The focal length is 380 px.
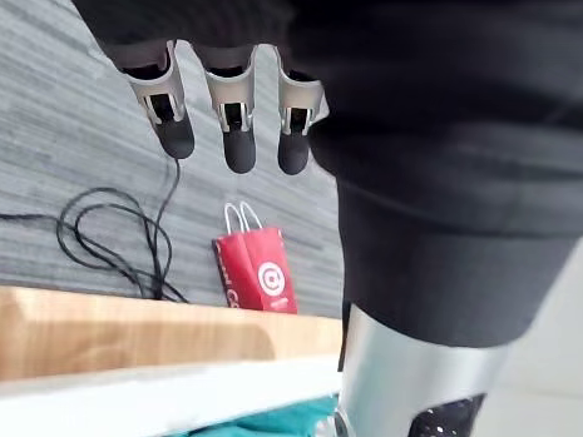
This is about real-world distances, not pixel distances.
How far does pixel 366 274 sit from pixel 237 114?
109mm

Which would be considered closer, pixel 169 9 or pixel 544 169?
pixel 544 169

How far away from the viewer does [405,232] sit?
0.06 m

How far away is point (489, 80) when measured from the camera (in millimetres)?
47

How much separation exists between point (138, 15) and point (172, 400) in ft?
0.28

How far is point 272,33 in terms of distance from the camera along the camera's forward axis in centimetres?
7.0

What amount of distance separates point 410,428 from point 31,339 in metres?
0.09

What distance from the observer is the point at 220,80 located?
135 mm

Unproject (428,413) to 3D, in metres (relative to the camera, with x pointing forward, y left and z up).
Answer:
(0.077, -0.028, -0.040)

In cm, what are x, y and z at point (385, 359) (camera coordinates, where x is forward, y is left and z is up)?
(7.5, -1.9, -2.8)

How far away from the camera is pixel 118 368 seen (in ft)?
0.32

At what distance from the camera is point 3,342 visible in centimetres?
9.5

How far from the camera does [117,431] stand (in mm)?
80

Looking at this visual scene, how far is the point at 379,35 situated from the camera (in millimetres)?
51

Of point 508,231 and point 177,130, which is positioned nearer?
point 508,231

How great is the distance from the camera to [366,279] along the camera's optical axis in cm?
7.2

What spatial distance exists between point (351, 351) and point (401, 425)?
0.71 inches

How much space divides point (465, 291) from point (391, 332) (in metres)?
0.02

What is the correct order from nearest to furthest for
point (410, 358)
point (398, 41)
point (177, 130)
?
point (398, 41)
point (410, 358)
point (177, 130)

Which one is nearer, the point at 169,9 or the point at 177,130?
the point at 169,9

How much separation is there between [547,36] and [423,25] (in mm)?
15

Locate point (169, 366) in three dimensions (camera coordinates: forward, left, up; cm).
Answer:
(10.4, 3.3, -4.0)

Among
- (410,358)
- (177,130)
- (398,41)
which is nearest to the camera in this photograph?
(398,41)
